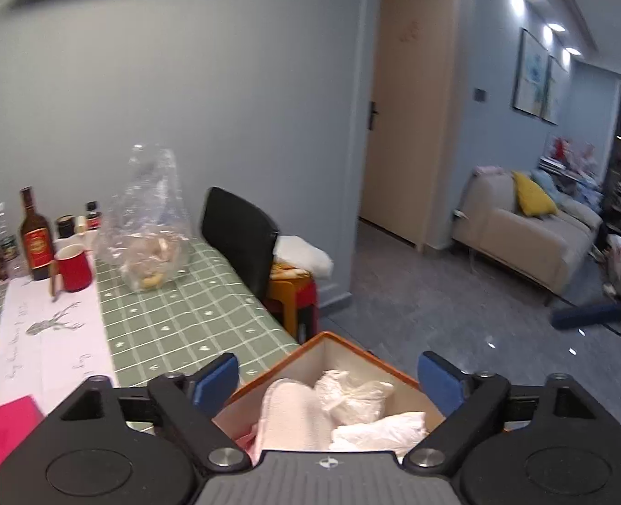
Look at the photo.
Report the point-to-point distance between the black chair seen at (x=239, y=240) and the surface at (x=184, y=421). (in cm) ~79 centimeters
